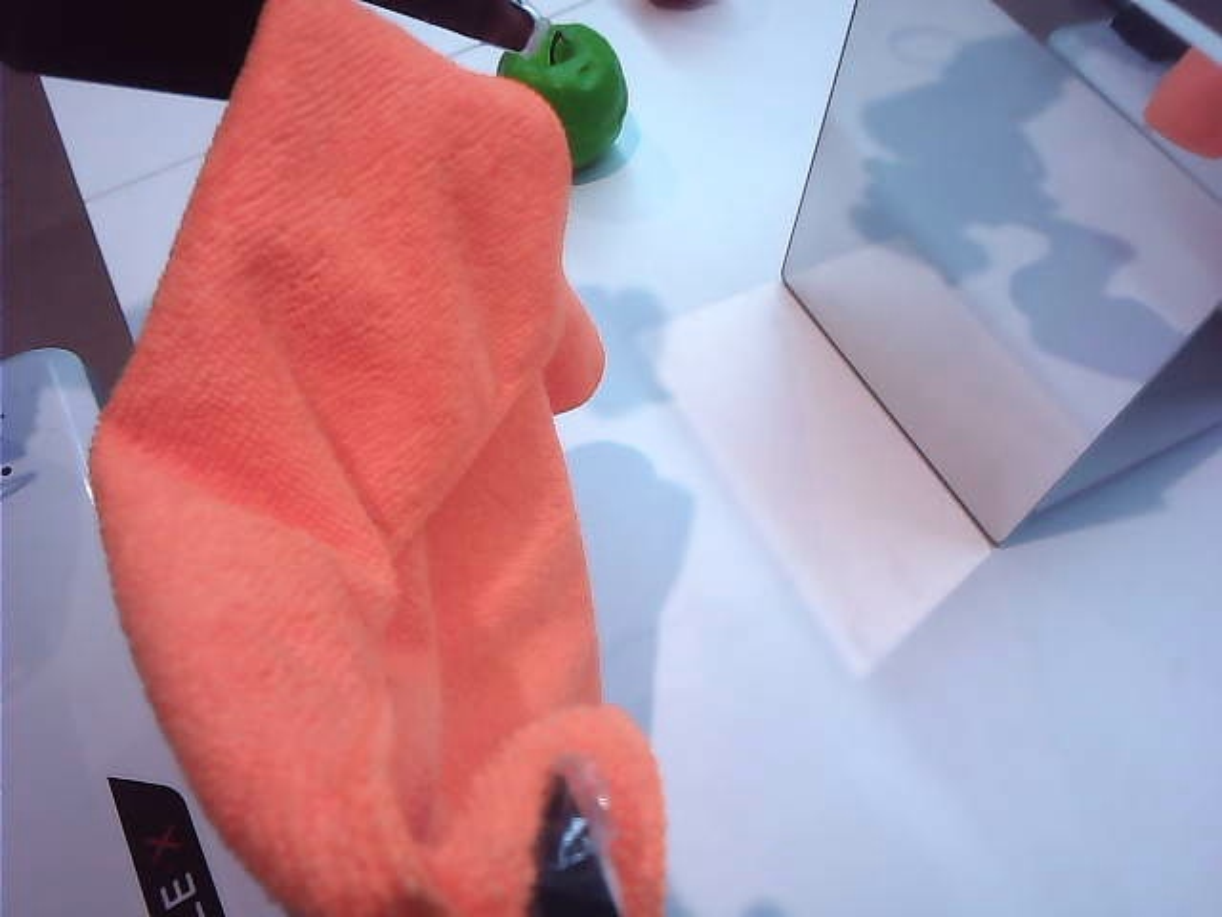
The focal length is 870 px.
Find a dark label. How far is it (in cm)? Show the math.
Position in the image: (163, 841)
Endpoints: (133, 857), (197, 837)
Span in the image = √((197 - 133)² + (857 - 837)²) = 67 px
True span ≈ 2.8 cm
Distance from the camera = focal length · true span / span in the image = 870 · 2.8 / 67 = 36.4 cm
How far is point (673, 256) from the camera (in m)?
0.530
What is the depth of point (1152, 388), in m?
0.321
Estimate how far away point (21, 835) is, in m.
0.379
